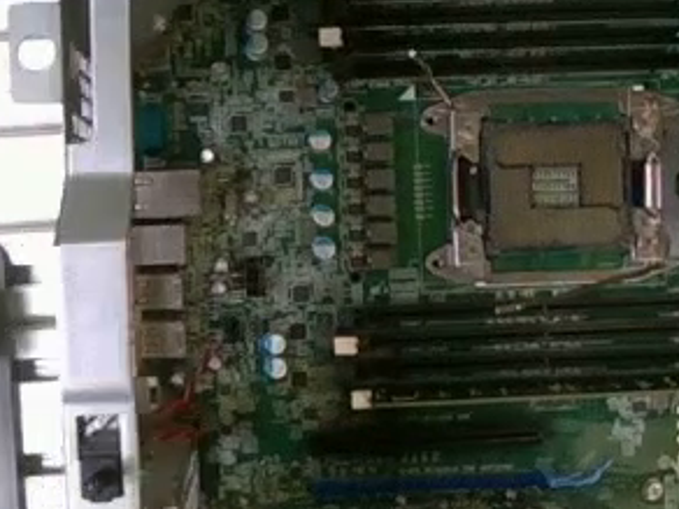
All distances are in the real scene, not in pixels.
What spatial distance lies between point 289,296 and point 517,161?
10.3cm

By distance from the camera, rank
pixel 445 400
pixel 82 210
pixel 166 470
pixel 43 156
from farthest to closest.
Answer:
1. pixel 43 156
2. pixel 445 400
3. pixel 166 470
4. pixel 82 210

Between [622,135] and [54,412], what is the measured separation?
0.828 feet

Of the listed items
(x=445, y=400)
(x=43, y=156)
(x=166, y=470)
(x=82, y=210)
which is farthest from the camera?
(x=43, y=156)

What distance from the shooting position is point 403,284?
1.200ft

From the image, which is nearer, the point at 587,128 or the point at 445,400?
the point at 445,400

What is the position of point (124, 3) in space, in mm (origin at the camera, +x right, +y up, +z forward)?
(-52, 61, 220)

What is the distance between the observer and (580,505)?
1.101ft

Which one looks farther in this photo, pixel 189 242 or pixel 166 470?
pixel 189 242

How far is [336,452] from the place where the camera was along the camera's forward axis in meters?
0.357

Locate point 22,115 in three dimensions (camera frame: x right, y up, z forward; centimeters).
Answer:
(-12.9, 5.7, 36.3)

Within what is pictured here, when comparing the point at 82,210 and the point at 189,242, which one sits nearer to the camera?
the point at 82,210

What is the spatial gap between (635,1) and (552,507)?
19.8 cm

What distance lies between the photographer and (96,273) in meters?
0.202

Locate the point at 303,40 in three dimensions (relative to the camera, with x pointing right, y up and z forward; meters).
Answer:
(-0.015, 0.084, 0.361)

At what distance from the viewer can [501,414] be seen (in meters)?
0.369

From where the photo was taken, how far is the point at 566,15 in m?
0.370

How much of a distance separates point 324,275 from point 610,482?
5.55 inches

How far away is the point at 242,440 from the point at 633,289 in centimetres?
16.6

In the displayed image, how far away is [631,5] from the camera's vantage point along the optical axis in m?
0.372

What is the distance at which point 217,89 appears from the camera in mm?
359

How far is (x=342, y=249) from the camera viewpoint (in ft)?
1.190

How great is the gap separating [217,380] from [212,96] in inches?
4.39
